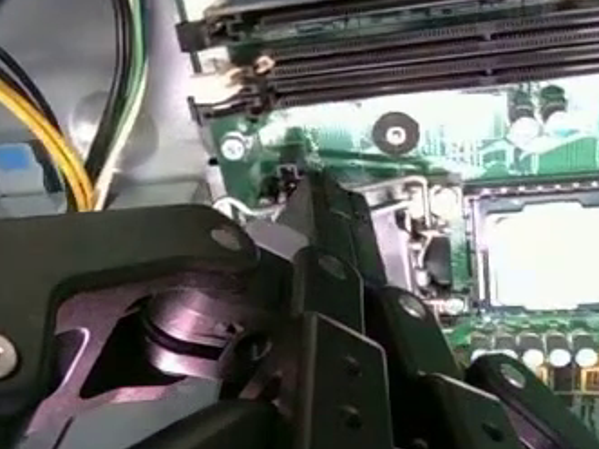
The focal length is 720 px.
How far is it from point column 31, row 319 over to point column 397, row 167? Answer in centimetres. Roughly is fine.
13
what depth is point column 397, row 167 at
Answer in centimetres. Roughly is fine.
19
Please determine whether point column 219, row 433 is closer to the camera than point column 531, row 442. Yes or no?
yes
